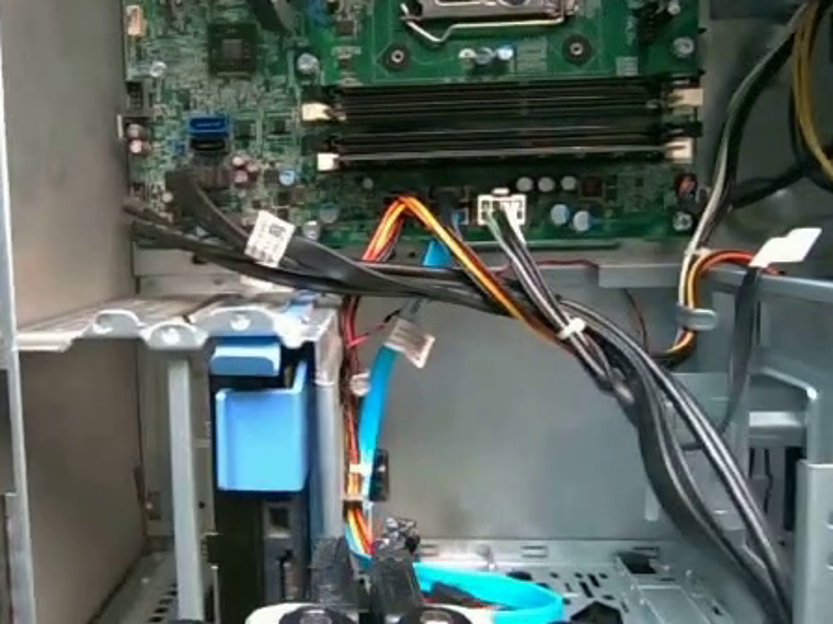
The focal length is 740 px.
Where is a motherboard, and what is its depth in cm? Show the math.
Pixel: (447, 15)
Edge pixels: (127, 36), (698, 36)
Size in pixels = 698 - 127 = 571 px
True size ≈ 24.2 cm
Depth = focal length · true size / size in pixels = 740 · 24.2 / 571 = 31.4 cm
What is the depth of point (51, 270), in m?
0.26
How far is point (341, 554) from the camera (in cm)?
15.9
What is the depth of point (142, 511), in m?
0.34
